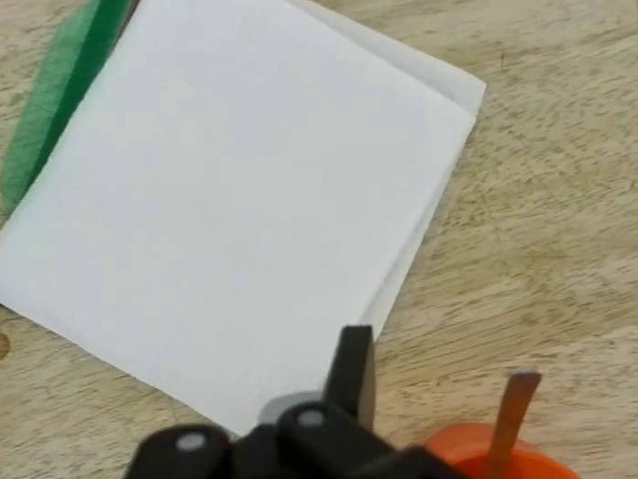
**Depth of point (451, 226) from the viewer, in cm? Format: JSON**
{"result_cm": 28.3}

**Camera-to-point (225, 245) range, in cm? Format: JSON**
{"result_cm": 28.7}

**Tell me how far into the scene point (104, 89) sits, measured from the camera. (in cm) Format: JSON**
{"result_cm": 29.6}

**Point (255, 333) is less than 16 cm from camera, true? Format: JSON**
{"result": false}

